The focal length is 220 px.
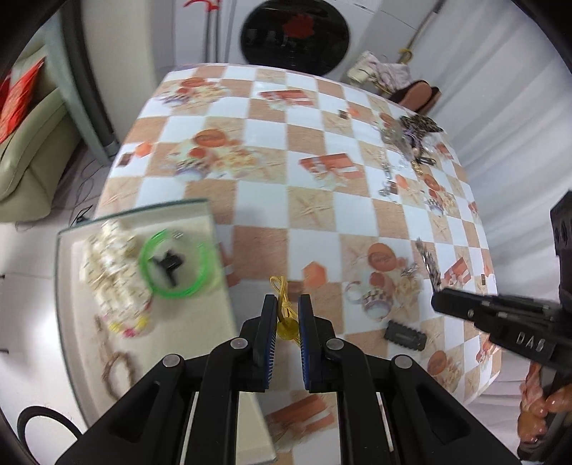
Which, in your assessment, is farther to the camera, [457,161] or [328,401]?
[457,161]

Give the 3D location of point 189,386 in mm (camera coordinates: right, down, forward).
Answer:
(-37, 53, 64)

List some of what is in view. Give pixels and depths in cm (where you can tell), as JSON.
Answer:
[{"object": "tray", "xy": [68, 322]}, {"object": "yellow cord bracelet", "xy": [284, 308]}, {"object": "table", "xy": [272, 200], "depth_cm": 28.2}]

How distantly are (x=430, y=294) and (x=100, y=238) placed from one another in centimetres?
45.0

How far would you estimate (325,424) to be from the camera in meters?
0.20

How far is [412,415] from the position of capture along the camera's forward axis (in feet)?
0.14

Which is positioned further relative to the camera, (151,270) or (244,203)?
(244,203)

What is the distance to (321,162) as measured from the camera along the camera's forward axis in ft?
1.07

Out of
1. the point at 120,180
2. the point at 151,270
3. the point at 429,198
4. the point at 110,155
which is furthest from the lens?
the point at 110,155

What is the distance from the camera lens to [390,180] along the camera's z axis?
0.35 m

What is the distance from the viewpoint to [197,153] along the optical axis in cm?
27.9

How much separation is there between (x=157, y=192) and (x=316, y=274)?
0.23 metres

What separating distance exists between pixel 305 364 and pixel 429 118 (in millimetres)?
619

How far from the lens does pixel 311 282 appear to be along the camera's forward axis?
259 mm

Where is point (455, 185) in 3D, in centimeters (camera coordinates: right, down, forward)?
(42.3, -15.0, 42.7)

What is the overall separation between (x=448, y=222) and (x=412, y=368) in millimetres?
429

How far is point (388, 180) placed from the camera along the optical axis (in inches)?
13.86

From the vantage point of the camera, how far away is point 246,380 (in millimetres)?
67
